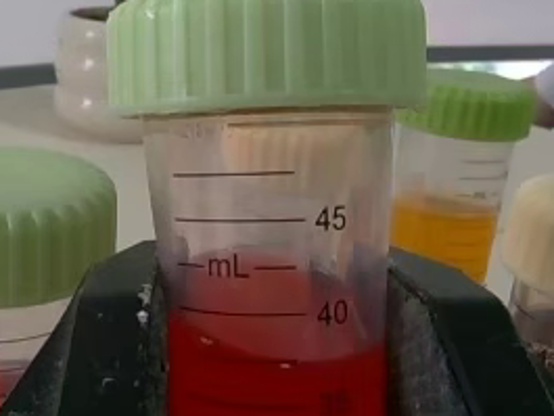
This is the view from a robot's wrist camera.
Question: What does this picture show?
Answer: It shows a close-up of a capped, graduated clear tube of red liquid between your dark gripper fingers, with other capped containers around it.

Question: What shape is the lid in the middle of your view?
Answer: Round with ridged sides

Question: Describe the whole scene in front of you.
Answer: A clear plastic tube with a pale green ridged cap and red liquid inside is held between dark gripper fingers. Behind it are more capped containers, including one on the right with a brighter green cap and orange liquid. A pale, rounded object sits in the blurry background at the upper left.

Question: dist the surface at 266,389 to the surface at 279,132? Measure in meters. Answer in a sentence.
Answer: Measured in 3D, the distance from the surface at 266,389 to the surface at 279,132 is 0.025 m.

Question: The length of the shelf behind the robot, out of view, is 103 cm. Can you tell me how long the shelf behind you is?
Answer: The shelf behind me is 103 cm long.

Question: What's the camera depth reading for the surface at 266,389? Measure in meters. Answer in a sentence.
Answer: From where the picture was taken, the surface at 266,389 is about 0.081 m away.

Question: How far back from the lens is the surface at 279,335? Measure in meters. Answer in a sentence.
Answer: Relative to the camera, the surface at 279,335 sits at a depth of 0.080 m.

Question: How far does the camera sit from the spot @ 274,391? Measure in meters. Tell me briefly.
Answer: From the lens, the spot @ 274,391 is about 0.081 m away.

